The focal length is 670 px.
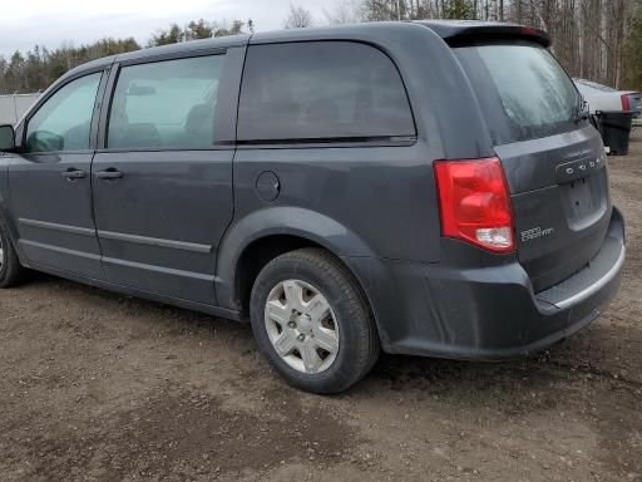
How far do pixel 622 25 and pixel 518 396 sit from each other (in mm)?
33998

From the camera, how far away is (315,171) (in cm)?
318

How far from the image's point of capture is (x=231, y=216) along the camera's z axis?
3542 millimetres

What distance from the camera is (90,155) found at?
4.31 metres

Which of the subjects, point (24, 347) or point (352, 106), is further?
point (24, 347)

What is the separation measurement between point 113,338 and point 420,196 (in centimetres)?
244

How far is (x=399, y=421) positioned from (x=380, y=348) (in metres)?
0.35

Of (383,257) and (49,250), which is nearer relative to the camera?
(383,257)

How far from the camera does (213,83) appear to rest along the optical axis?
12.2 ft

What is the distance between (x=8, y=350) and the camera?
164 inches

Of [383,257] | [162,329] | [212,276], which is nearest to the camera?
[383,257]

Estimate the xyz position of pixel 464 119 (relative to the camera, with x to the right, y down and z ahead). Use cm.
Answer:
(61, -52, 286)

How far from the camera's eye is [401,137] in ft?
9.75

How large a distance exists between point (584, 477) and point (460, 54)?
185 cm

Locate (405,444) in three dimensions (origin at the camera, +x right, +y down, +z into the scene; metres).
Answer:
(0.37, 0.89, 2.99)

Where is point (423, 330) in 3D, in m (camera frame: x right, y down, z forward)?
(0.46, 0.40, 3.03)

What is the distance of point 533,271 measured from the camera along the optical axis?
3.00 m

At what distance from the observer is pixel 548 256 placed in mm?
3081

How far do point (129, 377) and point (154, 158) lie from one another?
49.8 inches

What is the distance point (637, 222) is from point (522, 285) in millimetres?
4841

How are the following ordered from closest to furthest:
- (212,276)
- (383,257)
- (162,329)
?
(383,257) → (212,276) → (162,329)

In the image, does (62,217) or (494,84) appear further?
(62,217)

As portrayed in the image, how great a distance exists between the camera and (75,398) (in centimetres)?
351
